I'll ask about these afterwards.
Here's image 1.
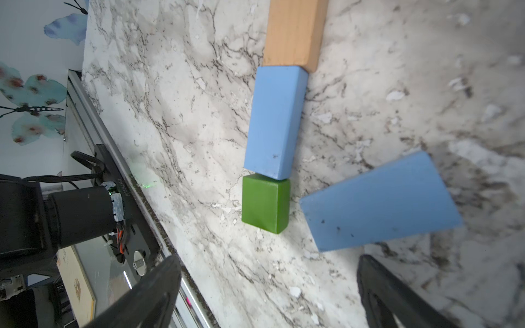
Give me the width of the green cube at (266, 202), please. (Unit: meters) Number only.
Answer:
0.032
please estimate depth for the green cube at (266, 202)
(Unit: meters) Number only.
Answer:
0.116
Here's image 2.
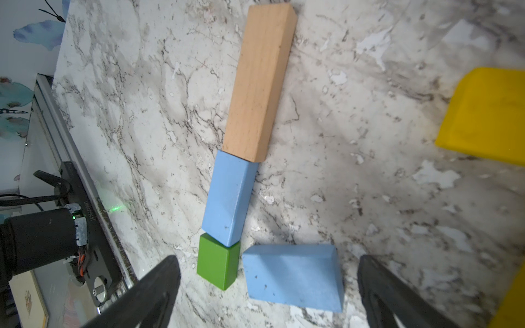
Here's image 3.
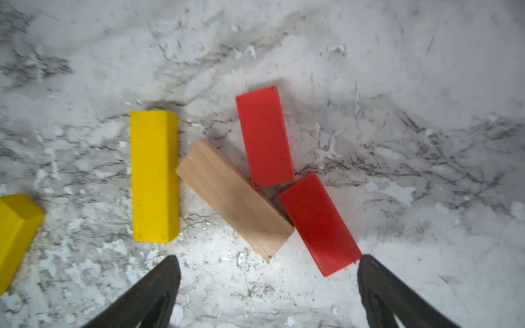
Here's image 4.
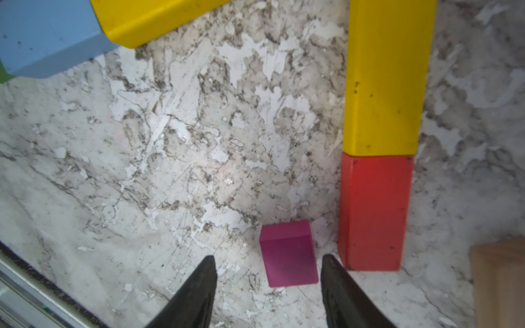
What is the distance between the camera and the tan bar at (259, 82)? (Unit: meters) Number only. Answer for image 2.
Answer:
0.116
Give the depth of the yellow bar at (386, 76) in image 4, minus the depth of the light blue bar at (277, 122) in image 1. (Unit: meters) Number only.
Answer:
-0.029
